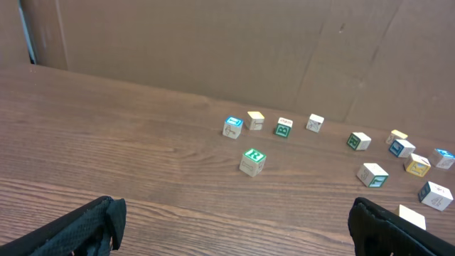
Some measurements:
### Which is horizontally closer to the left edge of the image, the blue-lettered cube at x=232, y=123 or the pale cube at x=435, y=195?
Options: the blue-lettered cube | the pale cube
the blue-lettered cube

### Which direction in the camera image, right or left, would you advise sending the gripper so it ends up farther from the pale cube at x=435, y=195?
Options: left | right
left

